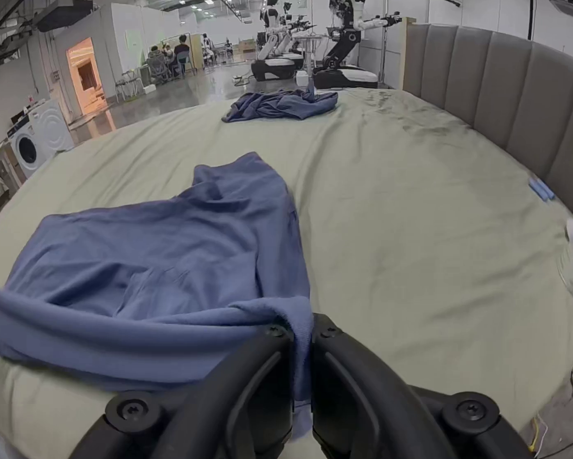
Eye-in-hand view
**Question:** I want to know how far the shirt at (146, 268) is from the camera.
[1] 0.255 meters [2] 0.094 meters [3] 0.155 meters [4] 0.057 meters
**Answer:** [1]

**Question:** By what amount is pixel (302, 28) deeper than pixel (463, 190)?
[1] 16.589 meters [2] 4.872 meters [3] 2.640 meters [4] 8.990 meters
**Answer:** [3]

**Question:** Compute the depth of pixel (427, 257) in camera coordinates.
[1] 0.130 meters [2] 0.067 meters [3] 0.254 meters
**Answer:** [3]

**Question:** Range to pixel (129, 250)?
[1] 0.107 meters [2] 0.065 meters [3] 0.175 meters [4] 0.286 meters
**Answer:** [4]

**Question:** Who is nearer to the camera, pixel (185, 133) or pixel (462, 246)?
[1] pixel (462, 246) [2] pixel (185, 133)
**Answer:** [1]

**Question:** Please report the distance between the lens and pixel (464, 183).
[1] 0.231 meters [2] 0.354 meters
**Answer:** [2]

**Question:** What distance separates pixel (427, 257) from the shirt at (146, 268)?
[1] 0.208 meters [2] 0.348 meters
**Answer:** [2]

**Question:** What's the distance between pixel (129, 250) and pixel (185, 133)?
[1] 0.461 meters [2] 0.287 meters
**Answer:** [1]

